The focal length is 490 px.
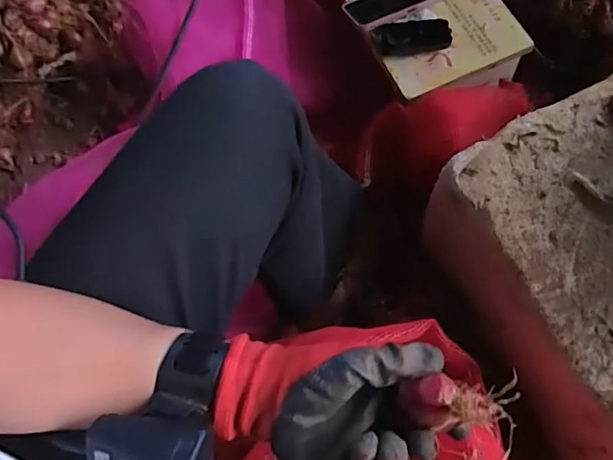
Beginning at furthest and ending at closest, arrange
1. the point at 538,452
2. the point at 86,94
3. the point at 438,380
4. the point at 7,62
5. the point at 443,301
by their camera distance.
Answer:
the point at 86,94
the point at 7,62
the point at 443,301
the point at 538,452
the point at 438,380

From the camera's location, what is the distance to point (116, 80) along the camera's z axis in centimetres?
94.3

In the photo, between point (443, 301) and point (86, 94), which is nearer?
point (443, 301)

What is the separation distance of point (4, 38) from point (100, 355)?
0.75 m

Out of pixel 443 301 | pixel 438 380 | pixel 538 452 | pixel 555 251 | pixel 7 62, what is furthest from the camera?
pixel 7 62

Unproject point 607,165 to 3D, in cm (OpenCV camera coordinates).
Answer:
(34.2, -7.2, 50.3)

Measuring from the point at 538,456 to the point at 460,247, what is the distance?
0.28m

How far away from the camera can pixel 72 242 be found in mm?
406

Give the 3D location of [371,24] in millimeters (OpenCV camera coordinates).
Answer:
(104, -327, 742)

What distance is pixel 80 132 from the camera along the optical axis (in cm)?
97.2

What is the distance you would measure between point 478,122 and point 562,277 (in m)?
0.25

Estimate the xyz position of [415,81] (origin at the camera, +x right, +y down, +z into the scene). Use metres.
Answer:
(0.173, -0.234, 0.734)

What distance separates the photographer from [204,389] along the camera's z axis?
1.115ft

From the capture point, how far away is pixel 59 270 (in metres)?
0.41

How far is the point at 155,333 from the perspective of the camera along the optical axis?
359mm

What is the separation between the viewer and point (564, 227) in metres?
0.49

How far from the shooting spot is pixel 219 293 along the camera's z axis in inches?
16.54

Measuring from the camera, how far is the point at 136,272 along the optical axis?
1.357ft

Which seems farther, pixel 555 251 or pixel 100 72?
pixel 100 72

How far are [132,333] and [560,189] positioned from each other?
435 millimetres

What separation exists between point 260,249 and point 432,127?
37.1 centimetres

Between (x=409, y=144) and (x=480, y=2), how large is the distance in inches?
11.80

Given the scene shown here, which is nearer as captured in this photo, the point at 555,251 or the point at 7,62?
the point at 555,251
